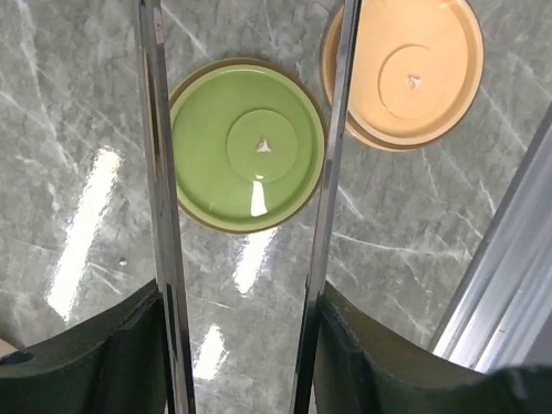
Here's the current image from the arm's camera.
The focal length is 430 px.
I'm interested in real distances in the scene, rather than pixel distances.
[INFO] point column 452, row 147 / point column 425, row 303 distance: 4.9 inches
[INFO] point column 293, row 311 / point column 393, row 60 distance: 7.5 inches
[INFO] point column 121, row 359 / point column 21, row 141 distance: 9.1 inches
